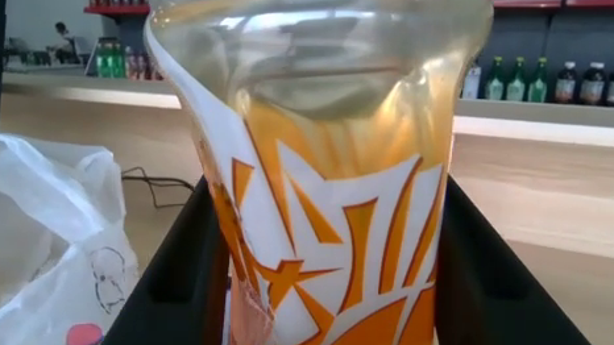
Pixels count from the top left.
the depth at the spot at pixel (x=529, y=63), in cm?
About 184.1 centimetres from the camera.
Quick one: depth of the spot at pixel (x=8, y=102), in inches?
30.6 inches from the camera.
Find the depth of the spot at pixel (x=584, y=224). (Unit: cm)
Roughly 50.6 centimetres from the viewpoint.
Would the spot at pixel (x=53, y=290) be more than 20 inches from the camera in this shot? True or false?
false
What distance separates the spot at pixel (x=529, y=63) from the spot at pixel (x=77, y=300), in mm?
I'd say 1955 millimetres.
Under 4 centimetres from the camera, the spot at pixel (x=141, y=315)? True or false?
false
